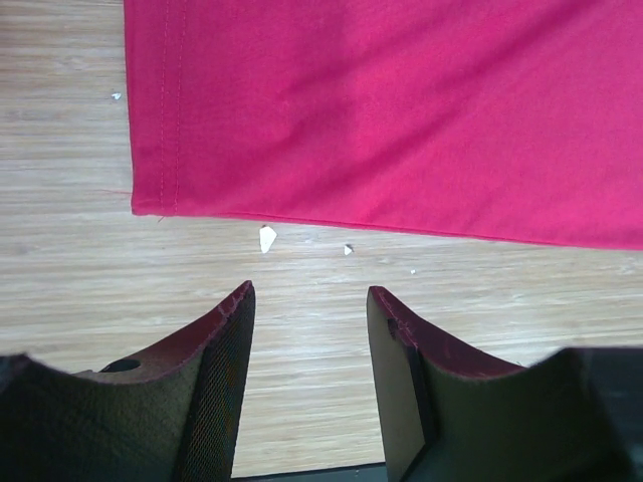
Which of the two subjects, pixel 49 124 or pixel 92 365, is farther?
pixel 92 365

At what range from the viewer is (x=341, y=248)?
228mm

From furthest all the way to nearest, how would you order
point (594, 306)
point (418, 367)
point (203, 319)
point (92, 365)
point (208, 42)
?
point (594, 306)
point (92, 365)
point (208, 42)
point (203, 319)
point (418, 367)

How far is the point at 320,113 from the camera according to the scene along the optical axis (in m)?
0.187

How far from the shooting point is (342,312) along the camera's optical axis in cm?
25.1

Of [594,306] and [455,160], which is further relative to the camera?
[594,306]

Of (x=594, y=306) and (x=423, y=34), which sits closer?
(x=423, y=34)

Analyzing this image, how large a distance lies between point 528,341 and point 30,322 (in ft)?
1.071

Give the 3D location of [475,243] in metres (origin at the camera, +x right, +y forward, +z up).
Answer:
(0.093, 0.238, 0.000)

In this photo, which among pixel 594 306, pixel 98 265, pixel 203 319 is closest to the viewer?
pixel 203 319

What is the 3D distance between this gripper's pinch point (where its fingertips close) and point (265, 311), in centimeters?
10.2

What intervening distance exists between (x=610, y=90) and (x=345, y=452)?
1.010 ft

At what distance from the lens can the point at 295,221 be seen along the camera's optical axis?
21.1cm

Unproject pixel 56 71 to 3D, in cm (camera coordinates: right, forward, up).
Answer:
(-11.4, 16.7, 7.4)

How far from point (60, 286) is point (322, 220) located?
0.150 meters

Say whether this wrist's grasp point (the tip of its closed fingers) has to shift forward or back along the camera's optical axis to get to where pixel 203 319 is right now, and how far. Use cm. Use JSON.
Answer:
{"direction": "back", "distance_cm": 4.2}

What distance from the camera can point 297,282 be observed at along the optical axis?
23.5 cm

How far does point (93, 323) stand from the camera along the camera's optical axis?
0.759 feet

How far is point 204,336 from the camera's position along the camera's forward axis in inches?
3.68

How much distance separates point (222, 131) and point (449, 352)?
14.7cm

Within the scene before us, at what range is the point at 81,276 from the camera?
21.6 centimetres

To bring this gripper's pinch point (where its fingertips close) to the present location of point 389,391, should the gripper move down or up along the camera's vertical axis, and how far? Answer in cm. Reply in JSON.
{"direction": "down", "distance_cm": 2.2}

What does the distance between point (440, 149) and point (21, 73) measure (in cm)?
19.4

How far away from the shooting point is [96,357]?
0.244 m

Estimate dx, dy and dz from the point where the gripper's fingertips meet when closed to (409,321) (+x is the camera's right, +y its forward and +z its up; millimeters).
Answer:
(26, -45, -3)

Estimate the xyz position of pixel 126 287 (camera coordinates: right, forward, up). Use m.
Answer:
(-0.111, 0.223, -0.025)

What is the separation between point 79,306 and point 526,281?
0.276 metres
